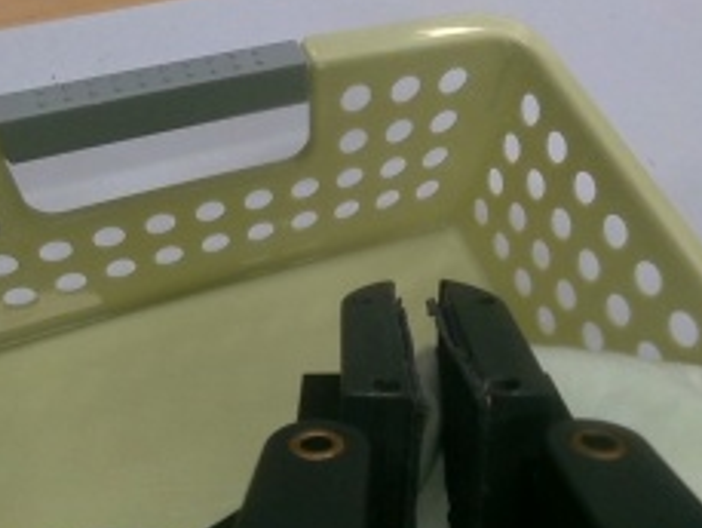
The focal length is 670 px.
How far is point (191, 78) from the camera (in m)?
0.164
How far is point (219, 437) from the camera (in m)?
0.202
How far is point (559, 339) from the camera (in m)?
0.207
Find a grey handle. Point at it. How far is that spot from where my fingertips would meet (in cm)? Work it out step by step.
Where the fingertips would meet: pixel (407, 345), depth: about 11.4 cm
Grey handle: pixel (75, 115), depth: about 15.8 cm
Ahead = object depth - fingertip depth = 15.8 - 11.4 = 4.4 cm
Right of the fingertips: about -7.5 cm
Down from the fingertips: about -5.2 cm
Total distance = sqrt(ahead^2 + right^2 + down^2) = sqrt(4.4^2 + (-7.5)^2 + (-5.2)^2) = 10.1 cm
